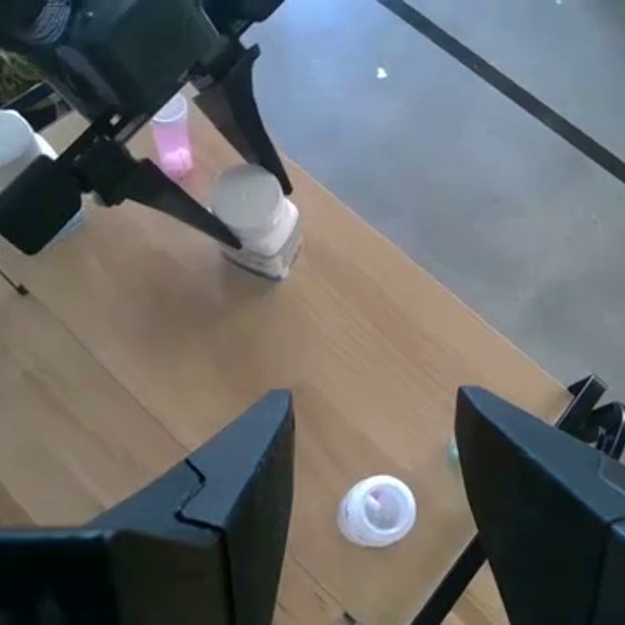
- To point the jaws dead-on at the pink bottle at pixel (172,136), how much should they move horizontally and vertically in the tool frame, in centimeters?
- The in-plane displacement from the gripper axis to the pink bottle at pixel (172,136) amounts to 11.3 centimeters to the left and 3.6 centimeters up.
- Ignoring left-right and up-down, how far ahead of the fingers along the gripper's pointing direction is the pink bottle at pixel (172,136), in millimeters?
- Approx. 286 millimeters.
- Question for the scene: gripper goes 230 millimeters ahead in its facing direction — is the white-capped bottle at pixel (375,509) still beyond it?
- no
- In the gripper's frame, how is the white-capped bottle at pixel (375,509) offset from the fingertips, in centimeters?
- The gripper should go 1.1 centimeters to the right, 12.2 centimeters down and 11.8 centimeters forward.
